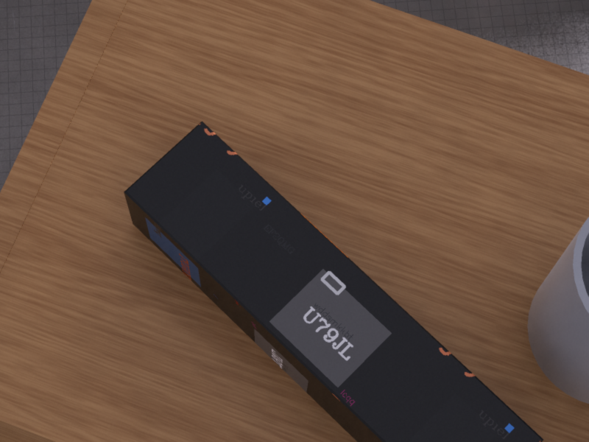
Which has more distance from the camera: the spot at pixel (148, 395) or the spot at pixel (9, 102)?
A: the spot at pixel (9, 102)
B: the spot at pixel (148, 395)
A

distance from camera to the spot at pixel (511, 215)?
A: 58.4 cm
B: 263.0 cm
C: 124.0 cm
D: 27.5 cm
A

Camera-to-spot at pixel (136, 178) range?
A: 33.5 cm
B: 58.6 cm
B

